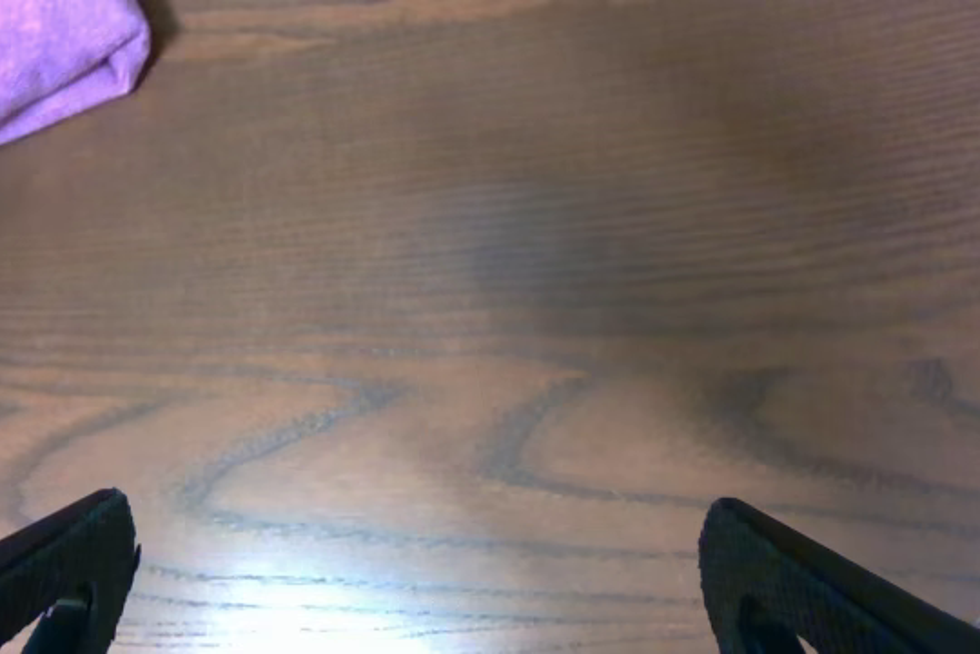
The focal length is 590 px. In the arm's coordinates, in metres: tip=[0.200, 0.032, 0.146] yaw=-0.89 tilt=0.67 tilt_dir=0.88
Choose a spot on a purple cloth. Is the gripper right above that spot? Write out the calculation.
Purple cloth: at (37, 57)
Going straight down, the gripper lands at: (470, 492)
Gap right in the picture ≈ -0.221 m
Gap up in the picture ≈ 0.215 m
Picture right, in the arm's axes = (cos(yaw), sin(yaw)) = (cos(-0.89), sin(-0.89)) = (0.629, -0.777)
Picture up, in the arm's axes = (-sin(yaw), cos(yaw)) = (0.777, 0.629)
Move = gap right * picture right + gap up * picture up = -0.221 * (0.629, -0.777) + 0.215 * (0.777, 0.629) = (0.028, 0.307) m
Goal = tip + move = (0.200, 0.032) + (0.028, 0.307) = (0.228, 0.339) m
Distance to move = sqrt(0.028^2 + 0.307^2) = 0.308 m
Lined up (within 0.02 m)? 0.308 >= 0.02, so no
